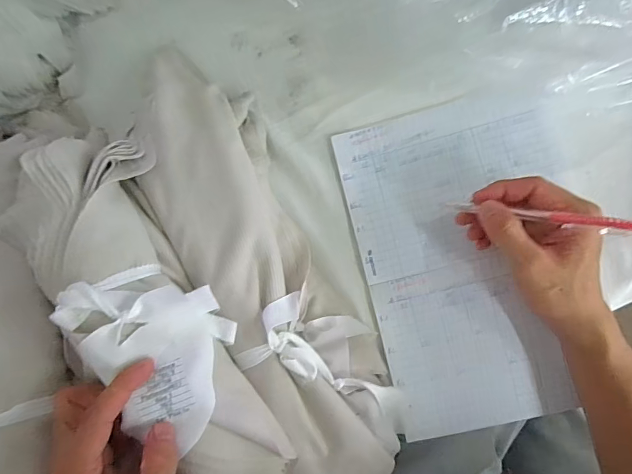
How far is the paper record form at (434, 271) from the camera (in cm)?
38.0
